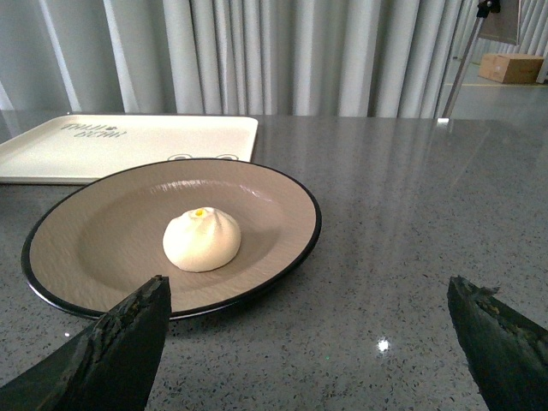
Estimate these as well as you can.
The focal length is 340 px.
- Which is at a greater distance from the camera, the spot at pixel 232,180 or the spot at pixel 32,280?
- the spot at pixel 232,180
- Can you tell how far the spot at pixel 44,113 is from the camera in inches?
- 28 in
- What's the distance from my viewpoint to the spot at pixel 375,57 in inches?
- 26 in
- From where the camera stands, is the spot at pixel 169,324 or the spot at pixel 180,14 closer?
- the spot at pixel 169,324
